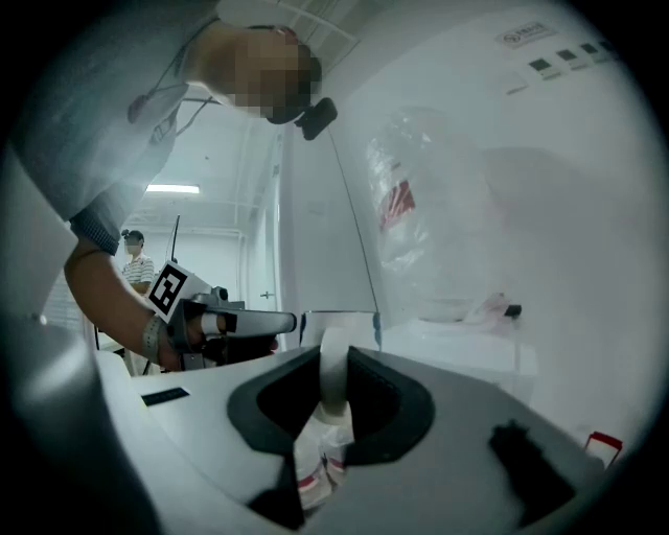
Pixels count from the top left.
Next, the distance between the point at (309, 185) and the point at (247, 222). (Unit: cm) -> ~350.1 cm
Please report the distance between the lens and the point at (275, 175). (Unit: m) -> ~0.841 m
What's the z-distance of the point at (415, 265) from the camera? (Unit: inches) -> ~9.5 in
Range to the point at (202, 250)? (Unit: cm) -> ~329.4 cm
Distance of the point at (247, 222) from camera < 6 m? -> Yes
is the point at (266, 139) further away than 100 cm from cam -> Yes
